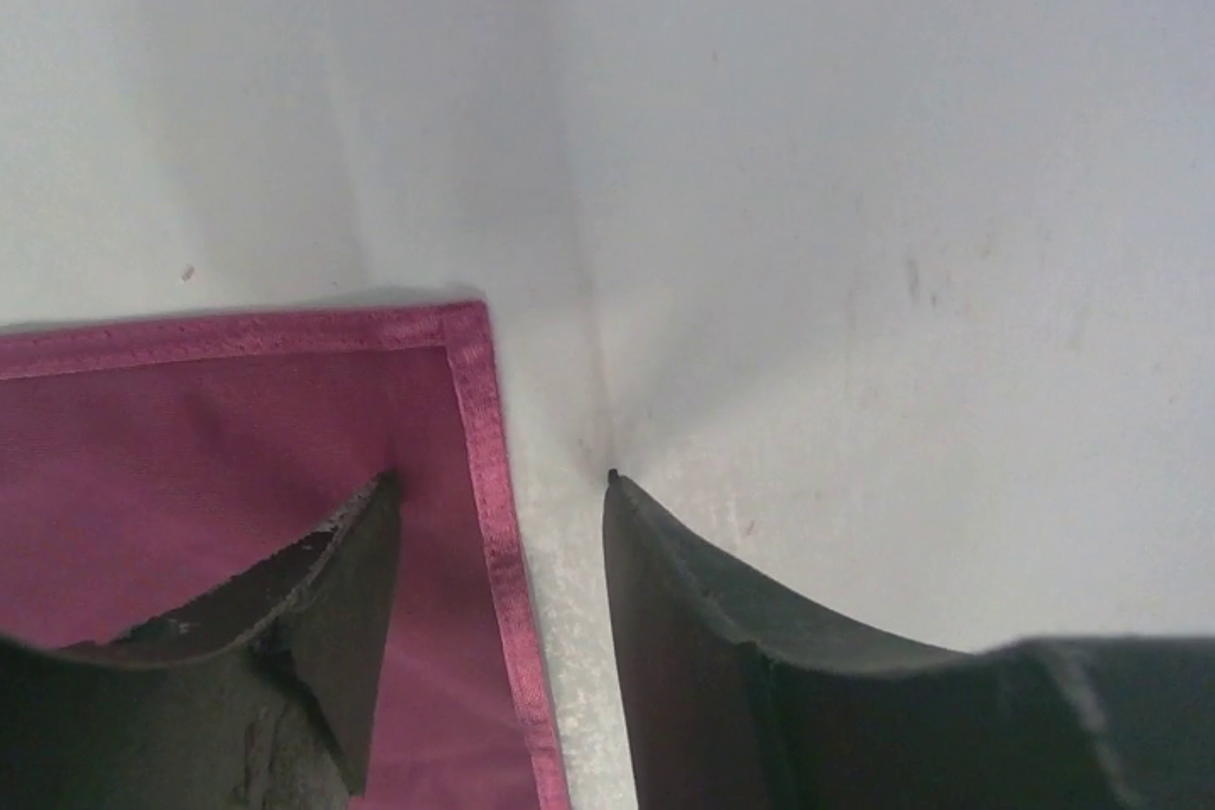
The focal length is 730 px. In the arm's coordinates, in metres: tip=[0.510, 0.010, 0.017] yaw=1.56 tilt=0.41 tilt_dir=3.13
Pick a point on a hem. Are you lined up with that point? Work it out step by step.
Hem: pixel (495, 507)
Spot straight below the gripper: (499, 486)
Gap right in the picture ≈ -0.001 m
Gap up in the picture ≈ -0.005 m
Picture right, in the arm's axes = (cos(yaw), sin(yaw)) = (cos(1.56), sin(1.56)) = (0.011, 1.000)
Picture up, in the arm's axes = (-sin(yaw), cos(yaw)) = (-1.000, 0.011)
Move = gap right × picture right + gap up × picture up = -0.001 × (0.011, 1.000) + (-0.005) × (-1.000, 0.011) = (0.005, -0.001) m
Target = tip + move = (0.510, 0.010) + (0.005, -0.001) = (0.515, 0.009) m
Length of the move = √(0.005² + (-0.001)²) = 0.005 m
Lined up (within 0.02 m)? 0.005 < 0.02, so yes
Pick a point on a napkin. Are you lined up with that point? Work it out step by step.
Napkin: pixel (39, 490)
Spot straight below the gripper: (499, 486)
Gap right in the picture ≈ -0.094 m
Gap up in the picture ≈ 0.000 m
Picture right, in the arm's axes = (cos(yaw), sin(yaw)) = (cos(1.56), sin(1.56)) = (0.011, 1.000)
Picture up, in the arm's axes = (-sin(yaw), cos(yaw)) = (-1.000, 0.011)
Move = gap right × picture right + gap up × picture up = -0.094 × (0.011, 1.000) + 0.000 × (-1.000, 0.011) = (-0.001, -0.094) m
Target = tip + move = (0.510, 0.010) + (-0.001, -0.094) = (0.509, -0.084) m
Length of the move = √((-0.001)² + (-0.094)²) = 0.094 m
Lined up (within 0.02 m)? 0.094 ≥ 0.02, so no
